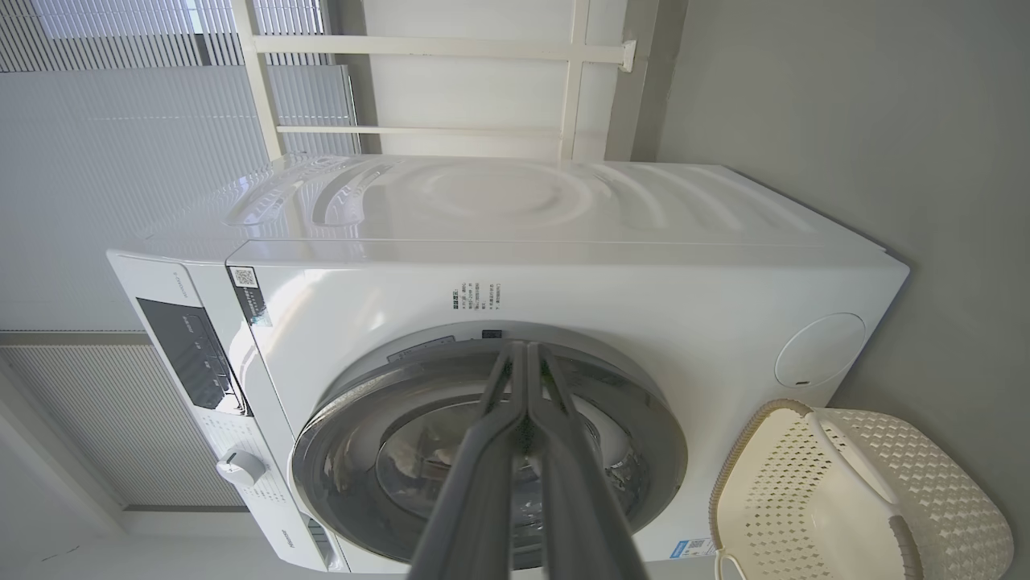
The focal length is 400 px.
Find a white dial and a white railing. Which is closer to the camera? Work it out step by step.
White dial: pixel (241, 468), depth ~ 47.2 cm
White railing: pixel (577, 53), depth ~ 93.5 cm
Compare the depths: 47.2 < 93.5
Closer to the camera: white dial
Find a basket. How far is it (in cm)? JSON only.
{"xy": [846, 502], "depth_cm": 49.3}
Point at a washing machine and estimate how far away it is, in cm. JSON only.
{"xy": [338, 288], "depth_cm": 35.7}
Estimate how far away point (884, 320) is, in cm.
42.5
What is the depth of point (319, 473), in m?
0.411
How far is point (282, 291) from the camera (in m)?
0.355
